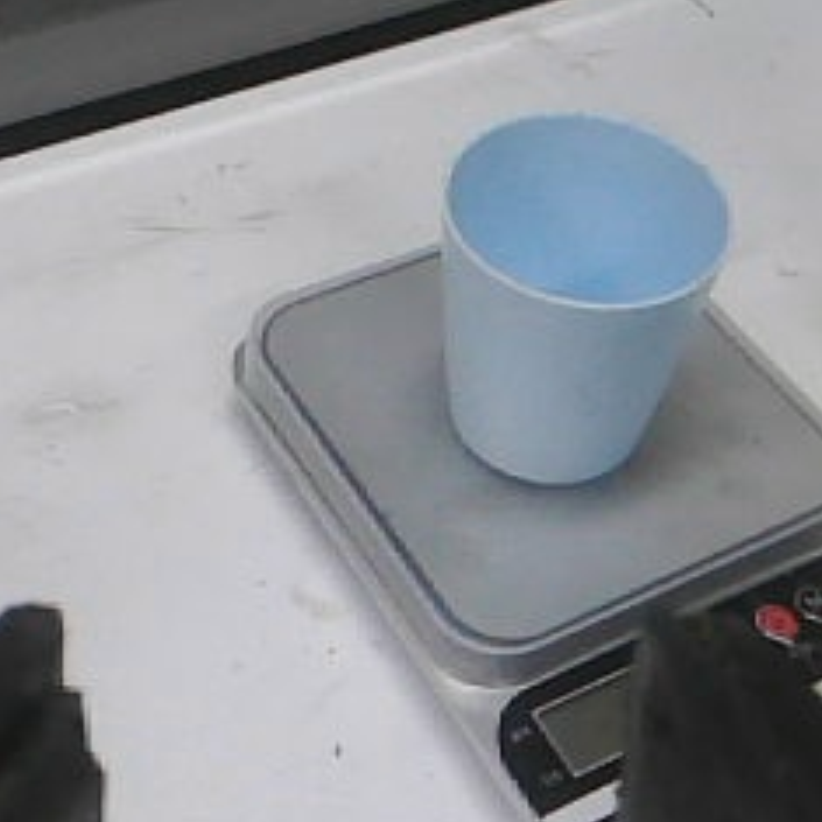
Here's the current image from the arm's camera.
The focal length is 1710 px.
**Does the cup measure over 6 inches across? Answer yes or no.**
no

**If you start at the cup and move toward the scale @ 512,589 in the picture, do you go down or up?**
down

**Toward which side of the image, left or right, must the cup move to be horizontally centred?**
left

